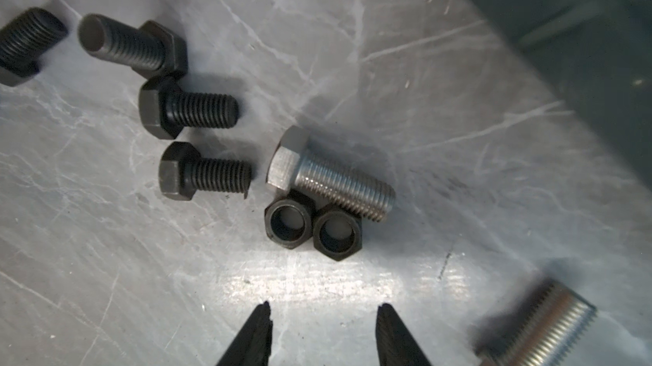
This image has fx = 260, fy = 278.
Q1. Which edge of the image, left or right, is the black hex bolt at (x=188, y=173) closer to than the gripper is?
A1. left

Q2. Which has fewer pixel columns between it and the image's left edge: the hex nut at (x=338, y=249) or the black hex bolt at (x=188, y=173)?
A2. the black hex bolt

